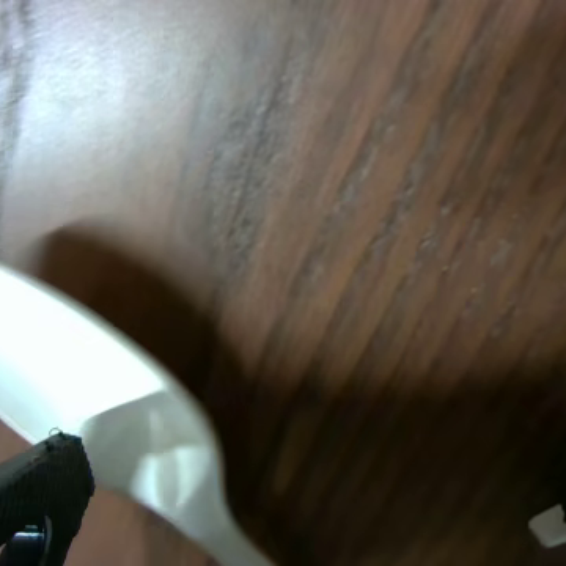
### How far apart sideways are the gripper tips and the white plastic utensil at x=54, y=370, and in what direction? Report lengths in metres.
left 0.044 m

